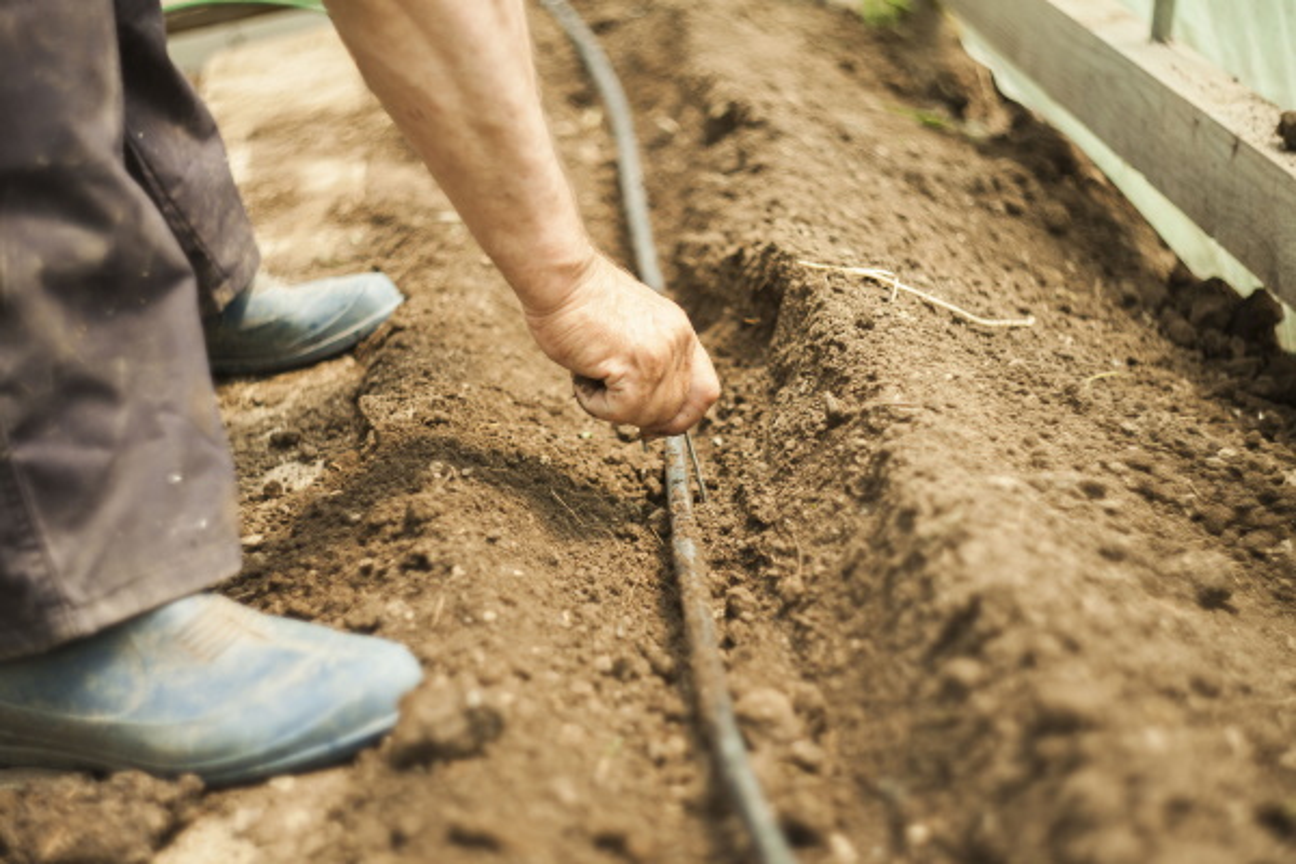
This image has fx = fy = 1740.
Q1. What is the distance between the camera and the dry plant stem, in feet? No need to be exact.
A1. The dry plant stem sits about 4 feet away.

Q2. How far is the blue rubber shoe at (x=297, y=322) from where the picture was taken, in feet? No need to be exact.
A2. Maybe 4 feet.

